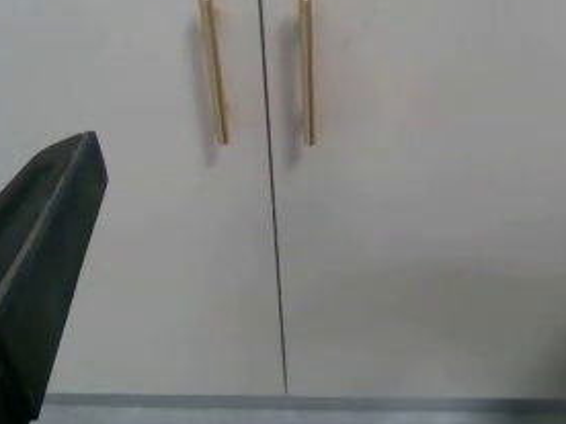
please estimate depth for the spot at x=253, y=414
99.5 centimeters

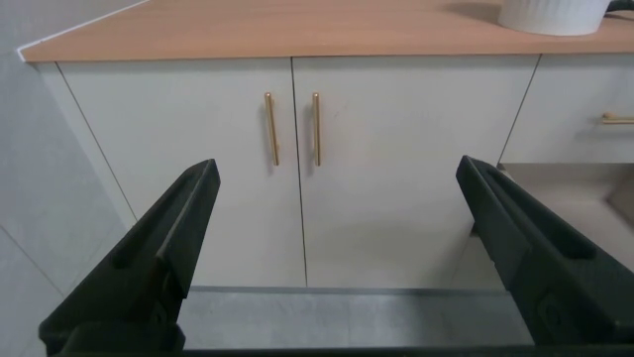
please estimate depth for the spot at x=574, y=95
51.4 centimeters

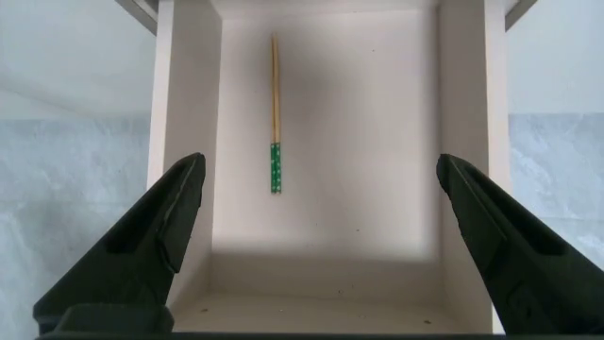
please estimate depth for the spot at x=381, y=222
41.6 centimeters

